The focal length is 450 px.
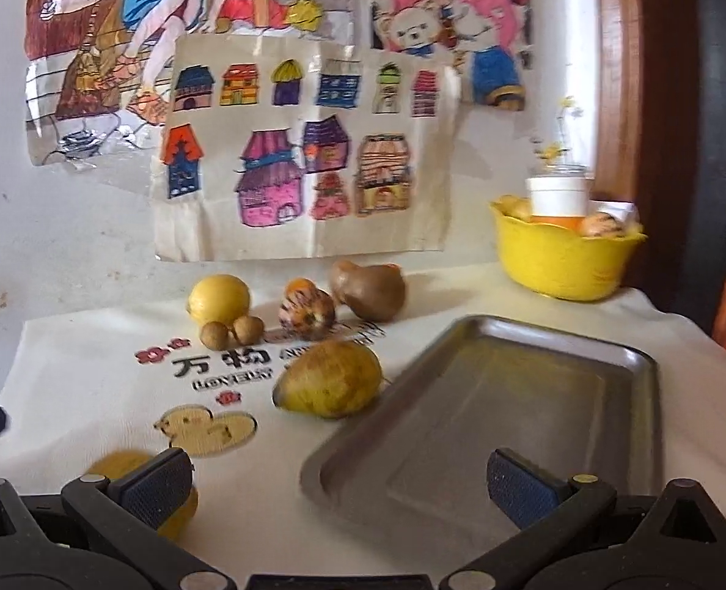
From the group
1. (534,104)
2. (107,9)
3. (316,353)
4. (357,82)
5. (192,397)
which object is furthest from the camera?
(534,104)

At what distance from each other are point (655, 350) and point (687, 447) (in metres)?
0.178

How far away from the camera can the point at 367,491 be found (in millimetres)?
248

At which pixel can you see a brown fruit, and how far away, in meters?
(371, 290), 0.450 meters

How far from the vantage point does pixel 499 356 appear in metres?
0.406

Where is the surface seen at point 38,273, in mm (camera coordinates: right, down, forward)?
(-370, -34, 430)

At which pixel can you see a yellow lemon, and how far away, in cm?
(219, 297), 41.1 cm

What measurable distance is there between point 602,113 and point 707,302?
1.275ft

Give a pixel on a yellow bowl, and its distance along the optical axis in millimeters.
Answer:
(563, 262), 502 millimeters

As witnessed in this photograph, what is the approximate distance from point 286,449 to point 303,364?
58mm

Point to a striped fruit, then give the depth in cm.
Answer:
[307,311], 40.6 cm

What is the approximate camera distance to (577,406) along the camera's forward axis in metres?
0.326

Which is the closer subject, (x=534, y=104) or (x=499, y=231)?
(x=499, y=231)

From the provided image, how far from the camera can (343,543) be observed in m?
0.208

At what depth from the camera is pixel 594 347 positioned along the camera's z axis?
0.401 metres

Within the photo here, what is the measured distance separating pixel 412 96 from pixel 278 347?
35.5 cm

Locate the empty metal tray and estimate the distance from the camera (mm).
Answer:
[505, 410], 326 mm

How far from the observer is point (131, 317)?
45.1 cm

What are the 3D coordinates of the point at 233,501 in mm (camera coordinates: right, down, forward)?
(-73, 115, 232)

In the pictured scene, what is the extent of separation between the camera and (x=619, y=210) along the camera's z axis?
52.7 centimetres

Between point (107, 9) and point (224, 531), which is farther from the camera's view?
point (107, 9)

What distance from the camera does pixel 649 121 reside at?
0.540 meters
